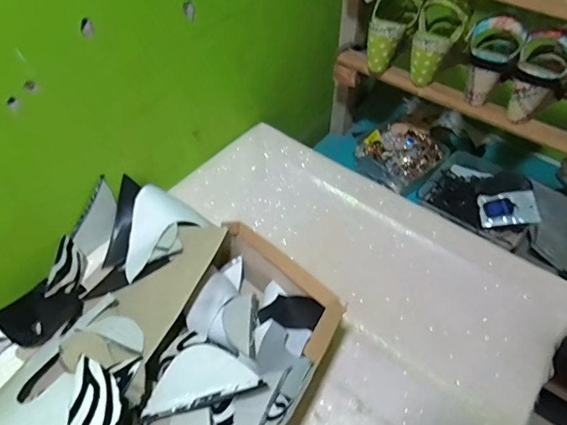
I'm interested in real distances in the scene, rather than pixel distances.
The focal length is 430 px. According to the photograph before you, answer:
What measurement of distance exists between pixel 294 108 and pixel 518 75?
0.41 metres

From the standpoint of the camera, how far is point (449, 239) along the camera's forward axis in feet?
2.21

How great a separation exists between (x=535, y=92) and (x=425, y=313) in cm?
37.3

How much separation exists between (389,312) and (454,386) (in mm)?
121

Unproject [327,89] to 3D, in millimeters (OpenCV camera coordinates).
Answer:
(94, -267, 932)

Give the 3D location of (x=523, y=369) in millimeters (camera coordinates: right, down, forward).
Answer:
(311, 203, 559)

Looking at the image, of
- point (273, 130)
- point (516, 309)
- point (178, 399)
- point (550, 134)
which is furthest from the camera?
point (273, 130)

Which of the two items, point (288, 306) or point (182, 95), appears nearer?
point (288, 306)

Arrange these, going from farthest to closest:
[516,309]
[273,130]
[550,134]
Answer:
1. [273,130]
2. [550,134]
3. [516,309]

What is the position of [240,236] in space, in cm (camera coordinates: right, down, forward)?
(-5.6, 3.2, 57.3)

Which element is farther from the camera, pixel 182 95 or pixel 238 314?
pixel 182 95

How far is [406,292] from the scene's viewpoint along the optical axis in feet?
2.08

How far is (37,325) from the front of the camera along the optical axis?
0.56 metres

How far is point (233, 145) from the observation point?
2.663 feet

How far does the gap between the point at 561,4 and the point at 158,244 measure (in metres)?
0.63

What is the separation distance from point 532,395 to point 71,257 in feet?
2.05

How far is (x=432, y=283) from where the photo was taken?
2.107ft

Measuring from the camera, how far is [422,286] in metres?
0.64

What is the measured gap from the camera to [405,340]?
0.58 meters

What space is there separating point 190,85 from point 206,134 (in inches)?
3.85

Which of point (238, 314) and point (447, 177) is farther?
point (447, 177)

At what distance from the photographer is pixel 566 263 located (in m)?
0.75

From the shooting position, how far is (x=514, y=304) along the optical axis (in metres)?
0.61
